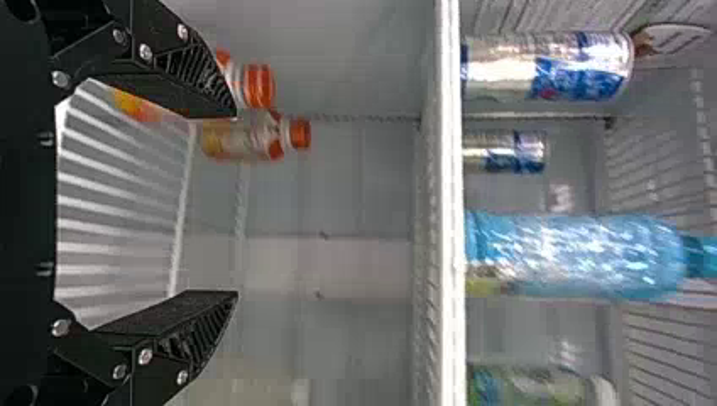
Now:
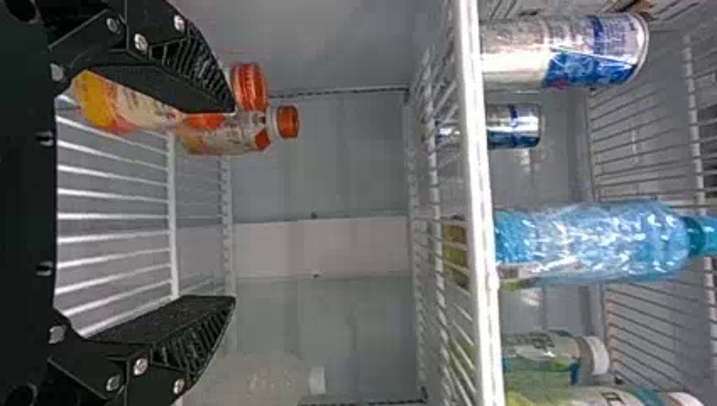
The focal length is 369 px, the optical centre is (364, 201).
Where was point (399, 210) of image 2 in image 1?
[408, 238]
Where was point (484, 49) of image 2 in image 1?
[471, 57]
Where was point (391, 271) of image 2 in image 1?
[394, 297]
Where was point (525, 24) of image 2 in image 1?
[512, 36]
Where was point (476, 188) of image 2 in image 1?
[446, 171]
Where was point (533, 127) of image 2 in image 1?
[539, 153]
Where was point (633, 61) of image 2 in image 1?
[619, 73]
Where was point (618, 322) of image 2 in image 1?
[641, 377]
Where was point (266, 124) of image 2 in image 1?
[279, 133]
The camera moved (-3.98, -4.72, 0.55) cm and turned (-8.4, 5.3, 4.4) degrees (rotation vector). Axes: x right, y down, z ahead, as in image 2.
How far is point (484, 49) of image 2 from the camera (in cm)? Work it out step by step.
In image 1: (471, 57)
Lens distortion: small
Without the rotation = (471, 57) rotated by (8.4, -5.3, -4.4) degrees = (427, -13)
Parallax in y = -13 − 49 = -62 px
Pixels from centre = -13 − 201 = -214 px
Depth = (focal length × move down − pixels from centre × move ahead) ÷ parallax = (369 × (-4.72) − (-214) × 0.55) ÷ (-62) = (-1741.68 − (-117.7)) ÷ (-62) = -1623.98 ÷ (-62) = 26.2 cm
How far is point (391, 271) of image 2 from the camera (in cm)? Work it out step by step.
In image 1: (394, 297)
Lens distortion: small
Without the rotation = (394, 297) rotated by (8.4, -5.3, -4.4) degrees = (364, 240)
Parallax in y = 240 − 271 = -31 px
Pixels from centre = 240 − 201 = 39 px
Depth = (focal length × move down − pixels from centre × move ahead) ÷ parallax = (369 × (-4.72) − 39 × 0.55) ÷ (-31) = (-1741.68 − 21.45) ÷ (-31) = -1763.13 ÷ (-31) = 56.9 cm
